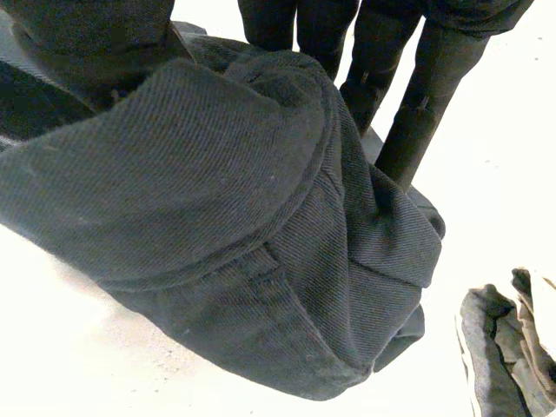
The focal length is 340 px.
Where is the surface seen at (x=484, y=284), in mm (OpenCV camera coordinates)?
(203, 77, 329)

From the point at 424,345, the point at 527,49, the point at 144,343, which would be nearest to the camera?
the point at 144,343

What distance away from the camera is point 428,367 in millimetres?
271

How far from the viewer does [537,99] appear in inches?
20.69

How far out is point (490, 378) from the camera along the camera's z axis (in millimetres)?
275

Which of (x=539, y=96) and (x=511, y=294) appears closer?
(x=511, y=294)

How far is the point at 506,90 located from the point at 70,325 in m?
0.648

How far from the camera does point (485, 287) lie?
32.7 centimetres

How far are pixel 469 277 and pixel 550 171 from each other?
11.99 inches

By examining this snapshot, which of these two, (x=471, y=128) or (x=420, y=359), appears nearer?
(x=420, y=359)

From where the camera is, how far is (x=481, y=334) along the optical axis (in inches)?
12.38

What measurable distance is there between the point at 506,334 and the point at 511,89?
1.329ft

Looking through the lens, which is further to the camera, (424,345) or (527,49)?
(527,49)

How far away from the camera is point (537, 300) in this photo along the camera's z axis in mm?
274

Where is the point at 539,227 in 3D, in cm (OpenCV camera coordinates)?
(44.8, 3.6, 57.3)

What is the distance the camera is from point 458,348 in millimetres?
291

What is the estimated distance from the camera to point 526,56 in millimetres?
515

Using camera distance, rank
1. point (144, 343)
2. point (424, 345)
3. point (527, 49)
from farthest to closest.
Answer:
point (527, 49) → point (424, 345) → point (144, 343)

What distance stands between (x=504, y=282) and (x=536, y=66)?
388mm

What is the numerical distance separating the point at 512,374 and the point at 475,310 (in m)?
0.059

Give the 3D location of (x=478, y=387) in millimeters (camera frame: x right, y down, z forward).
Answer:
(157, 141, 262)

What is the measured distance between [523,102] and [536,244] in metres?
0.224

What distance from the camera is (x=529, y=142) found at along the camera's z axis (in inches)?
21.46
